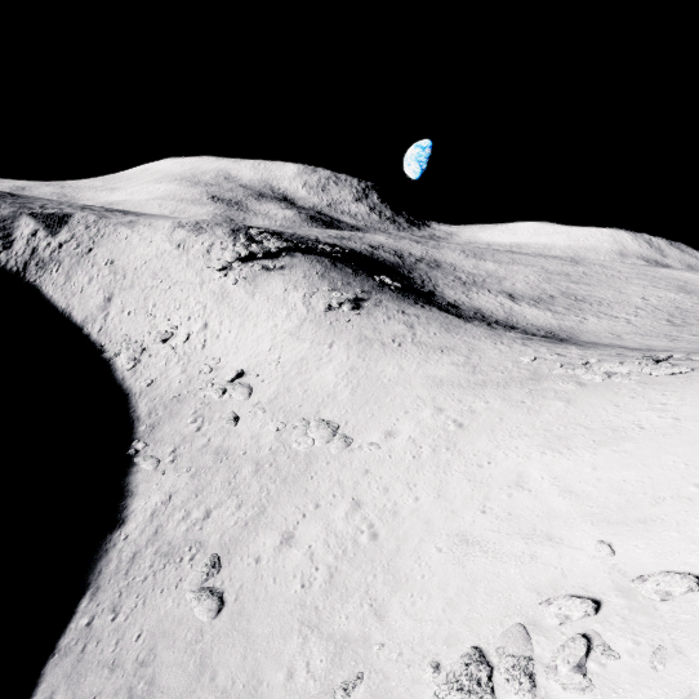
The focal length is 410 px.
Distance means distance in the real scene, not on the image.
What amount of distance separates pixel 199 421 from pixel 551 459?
22.1m

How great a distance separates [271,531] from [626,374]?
1971 cm

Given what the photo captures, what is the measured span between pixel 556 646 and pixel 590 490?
604 centimetres

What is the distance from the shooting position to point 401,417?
2448 centimetres

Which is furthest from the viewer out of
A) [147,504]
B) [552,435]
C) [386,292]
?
[386,292]

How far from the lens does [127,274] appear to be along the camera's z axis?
1653 inches

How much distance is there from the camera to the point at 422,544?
580 inches

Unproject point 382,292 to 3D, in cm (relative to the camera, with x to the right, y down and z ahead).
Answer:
(362, -626, 4553)

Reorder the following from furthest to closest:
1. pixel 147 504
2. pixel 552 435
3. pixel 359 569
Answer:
pixel 147 504 → pixel 552 435 → pixel 359 569

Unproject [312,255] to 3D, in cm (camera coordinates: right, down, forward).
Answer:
(-437, -1107, 4944)

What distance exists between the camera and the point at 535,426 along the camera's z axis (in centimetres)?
1936

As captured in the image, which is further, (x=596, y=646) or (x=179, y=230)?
(x=179, y=230)

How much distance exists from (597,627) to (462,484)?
7.71 meters

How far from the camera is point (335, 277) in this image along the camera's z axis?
149 ft

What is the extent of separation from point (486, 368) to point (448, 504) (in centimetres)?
1373

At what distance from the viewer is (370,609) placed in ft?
42.1

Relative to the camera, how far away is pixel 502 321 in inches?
1801

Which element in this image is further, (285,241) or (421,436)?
(285,241)

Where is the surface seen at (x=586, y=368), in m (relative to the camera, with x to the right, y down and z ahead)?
(13.56, 1.10, 23.50)

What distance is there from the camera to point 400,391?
27.3 metres

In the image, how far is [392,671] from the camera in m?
10.5

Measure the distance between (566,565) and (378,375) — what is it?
62.4 feet

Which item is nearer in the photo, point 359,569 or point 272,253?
point 359,569
